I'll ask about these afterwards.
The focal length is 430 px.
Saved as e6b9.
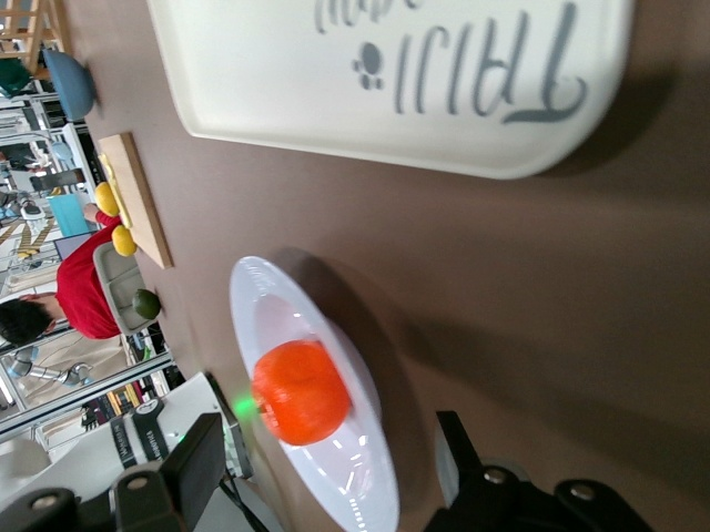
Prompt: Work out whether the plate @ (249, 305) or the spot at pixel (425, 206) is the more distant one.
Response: The plate @ (249, 305)

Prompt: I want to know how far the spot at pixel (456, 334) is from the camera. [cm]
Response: 20.0 cm

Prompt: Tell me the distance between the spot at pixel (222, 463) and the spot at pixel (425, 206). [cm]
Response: 13.0 cm

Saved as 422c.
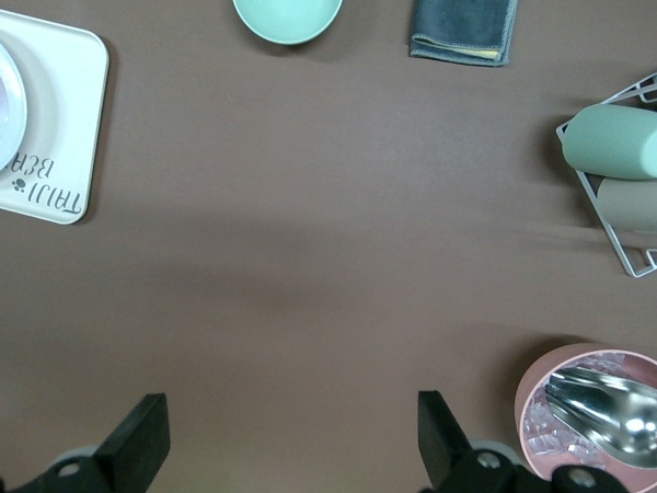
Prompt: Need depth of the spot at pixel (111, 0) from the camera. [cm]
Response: 55.2 cm

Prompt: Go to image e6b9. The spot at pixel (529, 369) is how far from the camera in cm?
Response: 17.1 cm

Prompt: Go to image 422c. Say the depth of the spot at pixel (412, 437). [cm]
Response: 62.3 cm

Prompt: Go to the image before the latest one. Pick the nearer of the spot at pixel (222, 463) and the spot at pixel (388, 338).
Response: The spot at pixel (222, 463)

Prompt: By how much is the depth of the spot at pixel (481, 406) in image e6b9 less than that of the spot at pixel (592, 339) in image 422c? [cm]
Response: 38.3 cm

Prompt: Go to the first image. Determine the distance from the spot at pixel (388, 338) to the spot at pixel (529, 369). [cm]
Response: 9.5 cm

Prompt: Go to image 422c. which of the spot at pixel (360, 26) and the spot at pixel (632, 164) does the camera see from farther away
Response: The spot at pixel (360, 26)

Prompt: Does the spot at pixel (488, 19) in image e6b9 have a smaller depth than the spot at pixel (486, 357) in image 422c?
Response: Yep

